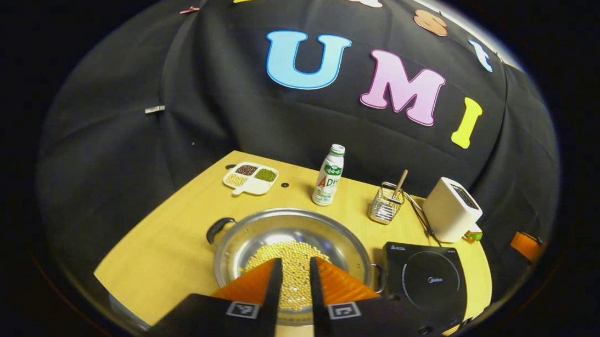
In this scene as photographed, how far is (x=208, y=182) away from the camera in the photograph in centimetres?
52.7

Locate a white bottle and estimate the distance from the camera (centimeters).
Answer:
(329, 176), 46.9 centimeters

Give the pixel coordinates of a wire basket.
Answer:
(386,204)

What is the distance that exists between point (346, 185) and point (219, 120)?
60.6 cm

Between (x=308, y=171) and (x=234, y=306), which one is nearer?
(x=234, y=306)

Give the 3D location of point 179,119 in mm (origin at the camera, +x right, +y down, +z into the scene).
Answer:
(-561, -275, 652)

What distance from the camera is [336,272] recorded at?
103mm

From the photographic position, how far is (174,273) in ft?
0.732

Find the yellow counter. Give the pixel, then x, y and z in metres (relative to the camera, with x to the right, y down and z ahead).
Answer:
(163, 252), at (-0.303, 0.207, 0.257)

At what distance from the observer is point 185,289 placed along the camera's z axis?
199 millimetres

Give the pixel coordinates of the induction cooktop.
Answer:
[427,280]

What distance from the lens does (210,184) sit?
0.518 m

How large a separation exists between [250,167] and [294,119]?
26.3 cm

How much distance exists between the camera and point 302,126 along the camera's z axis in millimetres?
659

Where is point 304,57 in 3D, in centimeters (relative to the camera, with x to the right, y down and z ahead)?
(2.0, -47.0, 53.1)

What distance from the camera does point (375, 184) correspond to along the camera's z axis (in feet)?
2.370

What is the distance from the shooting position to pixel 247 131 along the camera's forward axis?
0.684 m

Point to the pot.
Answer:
(292, 258)

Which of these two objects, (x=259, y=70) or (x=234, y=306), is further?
(x=259, y=70)

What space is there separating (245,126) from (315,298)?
0.700 meters

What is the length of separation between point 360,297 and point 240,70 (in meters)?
0.763

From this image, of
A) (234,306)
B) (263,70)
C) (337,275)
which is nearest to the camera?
(234,306)
